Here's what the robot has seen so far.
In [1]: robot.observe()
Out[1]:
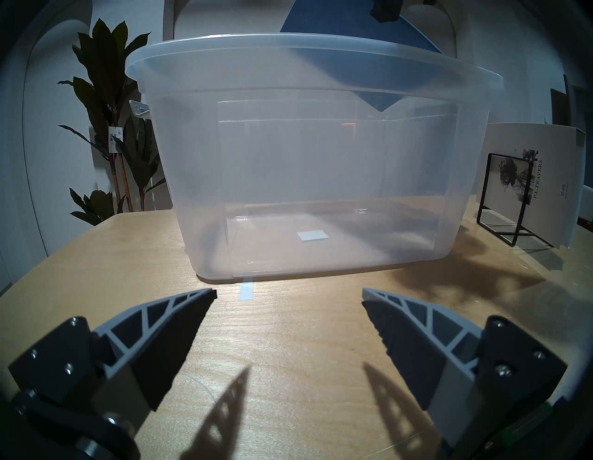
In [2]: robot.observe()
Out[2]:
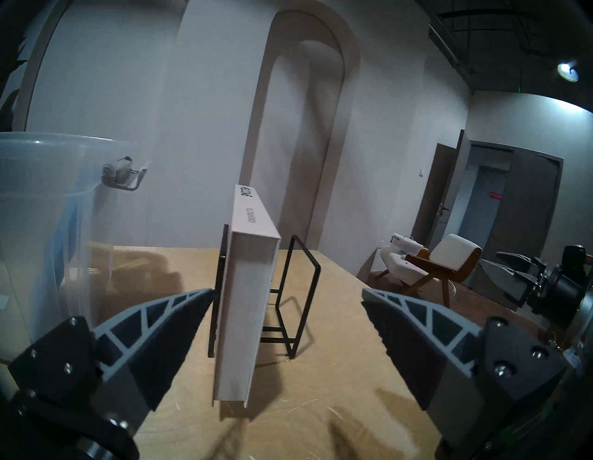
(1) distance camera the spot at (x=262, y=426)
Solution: 0.196 m.
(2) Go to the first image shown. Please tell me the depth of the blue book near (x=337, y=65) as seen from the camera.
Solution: 0.167 m.
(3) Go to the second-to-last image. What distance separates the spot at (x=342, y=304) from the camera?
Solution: 0.217 m.
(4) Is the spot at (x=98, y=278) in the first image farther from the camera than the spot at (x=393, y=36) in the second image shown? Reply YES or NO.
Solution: NO.
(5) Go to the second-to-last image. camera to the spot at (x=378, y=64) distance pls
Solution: 0.168 m.
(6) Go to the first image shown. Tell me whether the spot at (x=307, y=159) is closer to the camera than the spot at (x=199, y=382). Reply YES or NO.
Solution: NO.
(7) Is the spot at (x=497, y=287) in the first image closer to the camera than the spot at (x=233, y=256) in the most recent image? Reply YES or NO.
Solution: NO.
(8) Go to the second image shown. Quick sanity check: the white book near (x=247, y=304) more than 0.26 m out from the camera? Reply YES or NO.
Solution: NO.
